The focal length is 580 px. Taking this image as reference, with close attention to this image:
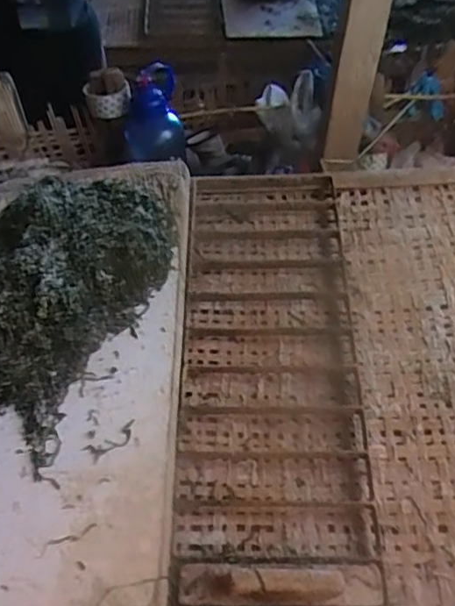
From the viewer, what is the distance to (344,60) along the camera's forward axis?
3.081 feet

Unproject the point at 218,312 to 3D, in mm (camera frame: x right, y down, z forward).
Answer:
(-13, 14, 837)

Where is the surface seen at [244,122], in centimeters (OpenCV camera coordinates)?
(3.4, -37.2, 121.2)

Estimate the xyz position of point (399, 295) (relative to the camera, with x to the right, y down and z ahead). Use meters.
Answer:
(0.250, -0.010, 0.846)

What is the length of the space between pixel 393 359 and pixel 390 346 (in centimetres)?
2.0

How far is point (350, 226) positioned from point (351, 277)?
0.099 metres

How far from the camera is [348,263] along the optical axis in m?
0.890

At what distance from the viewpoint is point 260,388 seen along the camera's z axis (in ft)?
2.541

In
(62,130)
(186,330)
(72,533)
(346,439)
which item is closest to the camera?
(72,533)

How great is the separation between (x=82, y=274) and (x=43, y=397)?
16.5cm

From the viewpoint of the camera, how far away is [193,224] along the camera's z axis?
3.055 feet

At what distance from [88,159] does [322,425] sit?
2.338ft

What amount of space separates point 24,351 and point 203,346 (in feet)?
0.770

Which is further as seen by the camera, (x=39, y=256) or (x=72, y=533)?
(x=39, y=256)

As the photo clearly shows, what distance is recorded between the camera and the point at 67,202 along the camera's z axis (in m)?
0.834

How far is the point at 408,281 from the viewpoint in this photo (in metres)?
0.858

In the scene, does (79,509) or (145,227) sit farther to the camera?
(145,227)

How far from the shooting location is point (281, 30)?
187.6 cm

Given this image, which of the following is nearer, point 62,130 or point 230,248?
point 230,248

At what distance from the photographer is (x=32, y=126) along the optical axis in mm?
1056

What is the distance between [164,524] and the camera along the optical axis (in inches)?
24.01

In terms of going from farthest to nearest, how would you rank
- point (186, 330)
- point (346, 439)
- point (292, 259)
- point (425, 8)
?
point (425, 8), point (292, 259), point (186, 330), point (346, 439)

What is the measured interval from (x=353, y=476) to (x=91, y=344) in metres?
0.365
